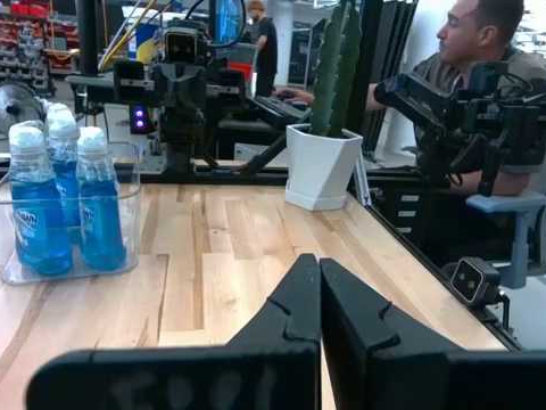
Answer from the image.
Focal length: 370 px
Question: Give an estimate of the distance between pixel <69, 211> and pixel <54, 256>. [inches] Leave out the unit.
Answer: 2.2

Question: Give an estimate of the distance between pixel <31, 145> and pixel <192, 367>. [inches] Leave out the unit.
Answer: 17.0

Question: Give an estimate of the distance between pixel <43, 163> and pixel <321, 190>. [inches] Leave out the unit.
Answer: 17.0

